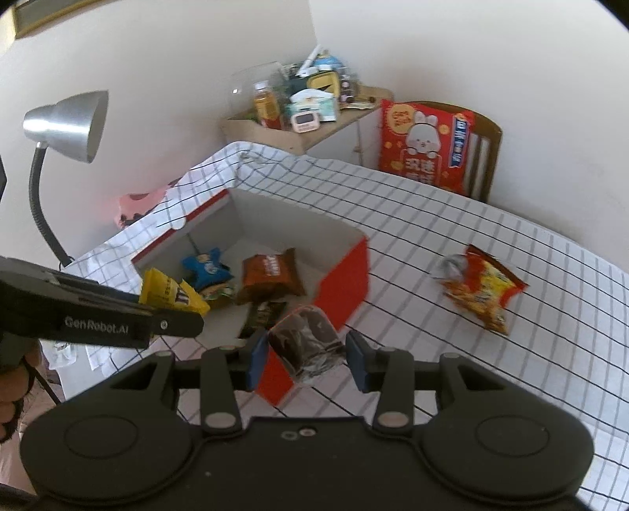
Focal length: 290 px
Input: I'm trying to figure out if the spot at pixel column 233, row 64 or the soft dark snack near column 309, row 344 is closer to the camera. Which?
Output: soft dark snack near column 309, row 344
Input: Please tell me the depth of the spot at pixel column 534, row 201 as seen from the camera. I need it in meters. Just the number.
Output: 0.901
Input: Please report the distance between the lens and the spot at pixel column 228, row 275. I need it in meters. Just the number.
Output: 0.442
Input: For my depth test, please say which of the spot at pixel column 461, row 296 and the spot at pixel column 396, row 392 is the farther object.
Output: spot at pixel column 461, row 296
Input: How far does the camera sit from the spot at pixel column 72, row 162, in meters? Just the number.
Output: 0.545
